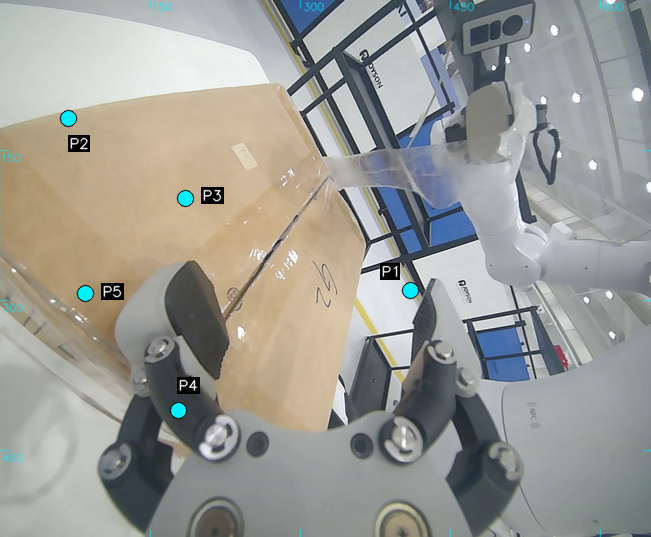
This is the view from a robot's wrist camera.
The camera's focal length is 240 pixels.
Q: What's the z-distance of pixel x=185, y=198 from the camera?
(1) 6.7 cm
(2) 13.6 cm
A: 2
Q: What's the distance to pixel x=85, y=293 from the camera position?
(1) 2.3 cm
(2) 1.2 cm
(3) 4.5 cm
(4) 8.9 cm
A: 4
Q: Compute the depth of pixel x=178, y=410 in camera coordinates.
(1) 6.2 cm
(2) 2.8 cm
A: 1
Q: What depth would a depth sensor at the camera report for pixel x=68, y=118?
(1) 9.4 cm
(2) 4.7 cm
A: 1
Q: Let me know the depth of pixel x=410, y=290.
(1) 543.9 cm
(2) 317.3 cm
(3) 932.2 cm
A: 2
